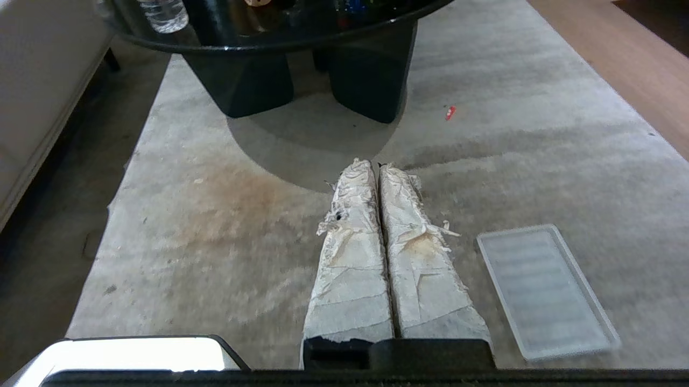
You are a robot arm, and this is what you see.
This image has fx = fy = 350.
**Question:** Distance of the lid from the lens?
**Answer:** 70.8 cm

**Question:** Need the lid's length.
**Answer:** 27.4 cm

